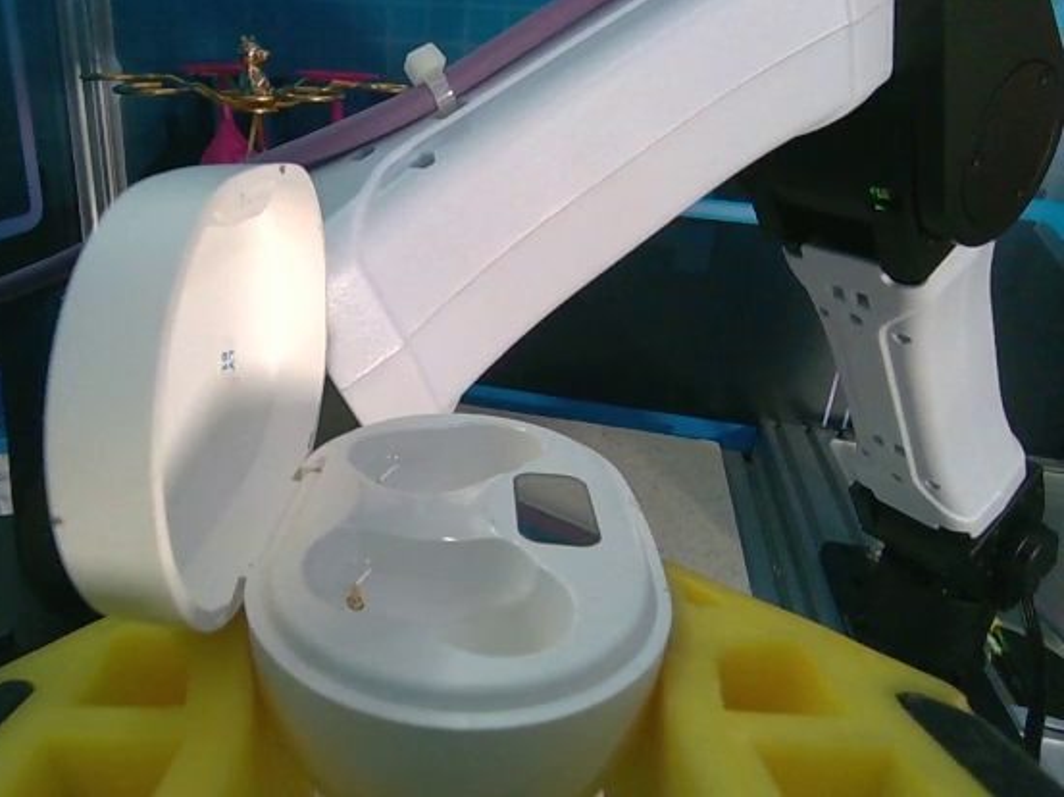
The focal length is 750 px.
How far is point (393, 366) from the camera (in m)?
0.151
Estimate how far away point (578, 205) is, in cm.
17.4
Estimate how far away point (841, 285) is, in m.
0.294
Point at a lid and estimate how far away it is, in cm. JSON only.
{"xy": [147, 528], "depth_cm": 5.5}
